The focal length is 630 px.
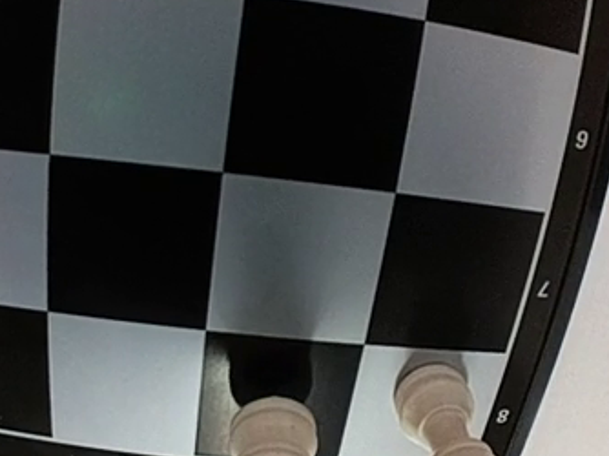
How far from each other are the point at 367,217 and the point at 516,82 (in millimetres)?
38

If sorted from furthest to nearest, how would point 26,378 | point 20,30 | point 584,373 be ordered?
point 584,373
point 26,378
point 20,30

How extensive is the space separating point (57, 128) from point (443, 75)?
0.069 metres

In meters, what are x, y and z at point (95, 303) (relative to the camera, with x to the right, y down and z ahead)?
(-0.040, 0.015, 0.115)

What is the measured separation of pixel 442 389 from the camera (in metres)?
0.121

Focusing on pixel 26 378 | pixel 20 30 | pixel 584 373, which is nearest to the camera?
pixel 20 30

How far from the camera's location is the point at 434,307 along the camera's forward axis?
12.3 centimetres

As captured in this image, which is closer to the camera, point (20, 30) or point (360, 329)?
point (20, 30)

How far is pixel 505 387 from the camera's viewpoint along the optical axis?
0.431 ft

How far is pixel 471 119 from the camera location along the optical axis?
11.1 cm

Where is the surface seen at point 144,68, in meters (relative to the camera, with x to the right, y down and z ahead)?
(-0.027, -0.027, 0.102)

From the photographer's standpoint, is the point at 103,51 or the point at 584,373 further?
the point at 584,373

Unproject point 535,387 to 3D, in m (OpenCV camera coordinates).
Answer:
(0.052, 0.036, 0.132)

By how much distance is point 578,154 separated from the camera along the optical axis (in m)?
0.115

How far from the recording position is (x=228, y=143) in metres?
0.108

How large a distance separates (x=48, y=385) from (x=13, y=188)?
0.140 ft

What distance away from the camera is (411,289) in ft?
0.396

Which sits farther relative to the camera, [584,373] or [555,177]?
[584,373]

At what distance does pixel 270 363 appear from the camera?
123mm

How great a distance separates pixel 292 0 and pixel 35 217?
6.1 cm

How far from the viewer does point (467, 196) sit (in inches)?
4.56
